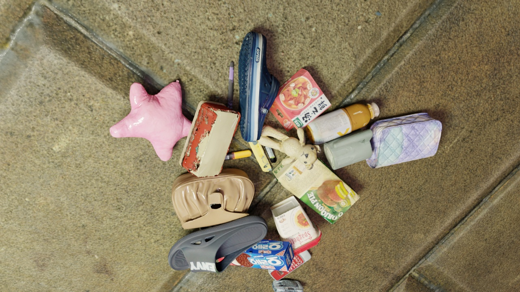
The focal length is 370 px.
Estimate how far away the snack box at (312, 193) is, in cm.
101.9
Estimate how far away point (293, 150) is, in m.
0.879
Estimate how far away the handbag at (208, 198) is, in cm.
93.5
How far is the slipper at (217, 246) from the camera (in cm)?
92.7
